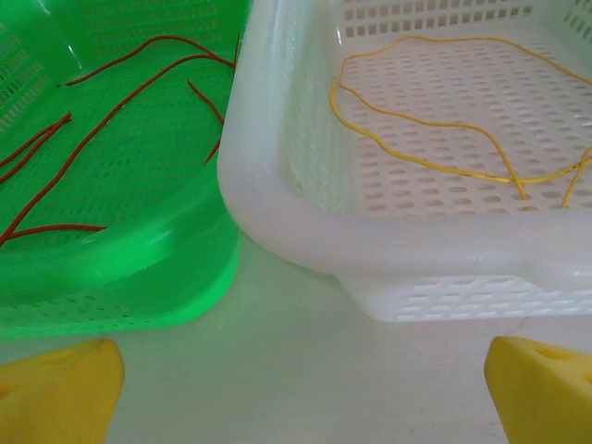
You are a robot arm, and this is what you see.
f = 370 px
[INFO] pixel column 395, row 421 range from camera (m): 0.140
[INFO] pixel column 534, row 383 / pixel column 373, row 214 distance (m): 0.133
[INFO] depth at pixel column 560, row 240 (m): 0.065
